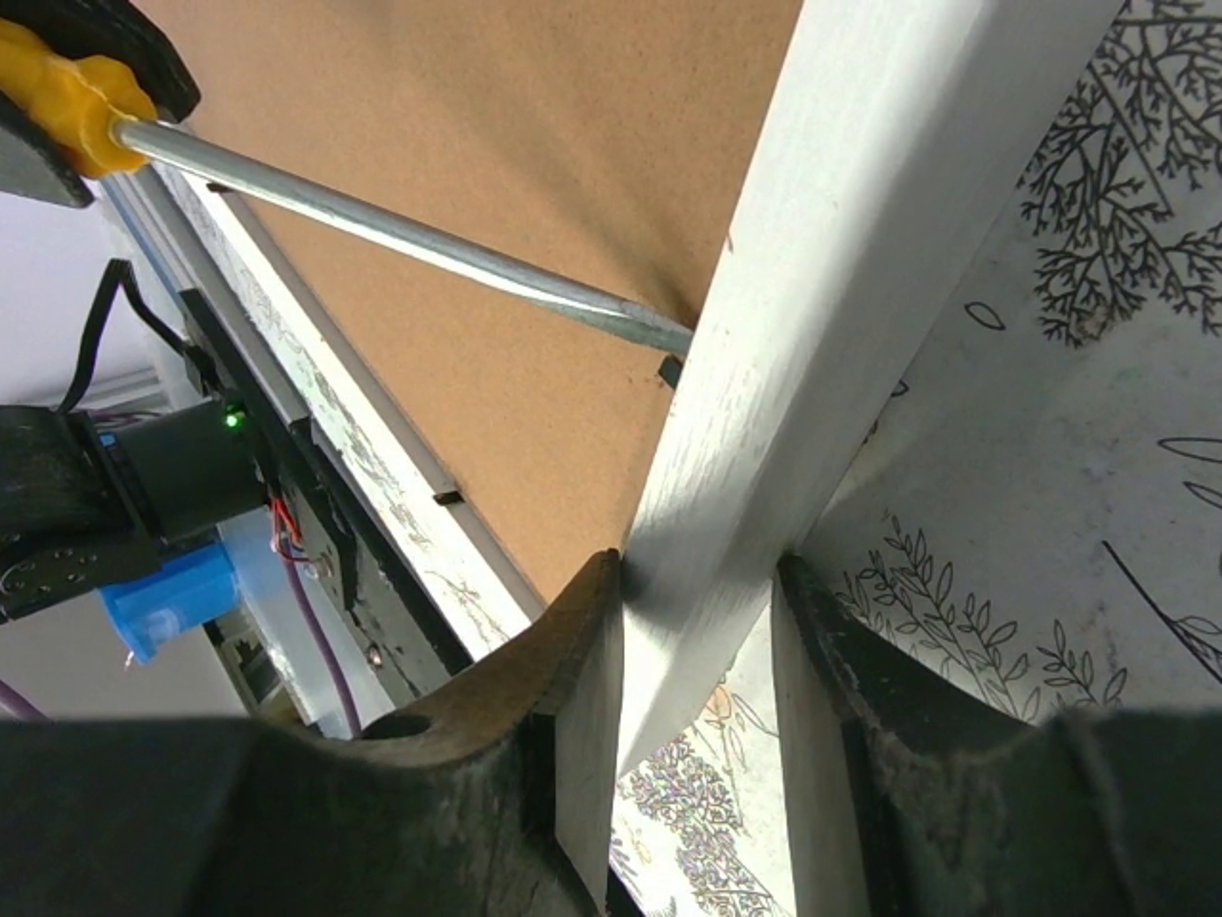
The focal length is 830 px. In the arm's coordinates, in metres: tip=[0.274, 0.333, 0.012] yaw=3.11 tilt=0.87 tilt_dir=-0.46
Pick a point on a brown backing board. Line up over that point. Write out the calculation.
Brown backing board: at (535, 123)
Spot straight below the gripper: (753, 540)
Offset right in the image ≈ -0.060 m
Offset up in the image ≈ 0.067 m
Image right, in the arm's axes = (cos(yaw), sin(yaw)) = (cos(3.11), sin(3.11)) = (-1.000, 0.032)
Image up, in the arm's axes = (-sin(yaw), cos(yaw)) = (-0.032, -1.000)
Move = offset right × image right + offset up × image up = -0.060 × (-1.000, 0.032) + 0.067 × (-0.032, -1.000) = (0.058, -0.069) m
New position = tip + move = (0.274, 0.333) + (0.058, -0.069) = (0.332, 0.264) m
Length of the move = √(0.058² + (-0.069)²) = 0.090 m
Lined up to begin with (within 0.02 m)? 0.090 ≥ 0.02, so no
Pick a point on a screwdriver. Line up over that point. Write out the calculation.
Screwdriver: at (84, 100)
Spot straight below the gripper: (753, 540)
Offset right in the image ≈ -0.063 m
Offset up in the image ≈ 0.078 m
Image right, in the arm's axes = (cos(yaw), sin(yaw)) = (cos(3.11), sin(3.11)) = (-1.000, 0.032)
Image up, in the arm's axes = (-sin(yaw), cos(yaw)) = (-0.032, -1.000)
Move = offset right × image right + offset up × image up = -0.063 × (-1.000, 0.032) + 0.078 × (-0.032, -1.000) = (0.061, -0.080) m
New position = tip + move = (0.274, 0.333) + (0.061, -0.080) = (0.335, 0.253) m
Length of the move = √(0.061² + (-0.080)²) = 0.101 m
Lined up to begin with (within 0.02 m)? 0.101 ≥ 0.02, so no
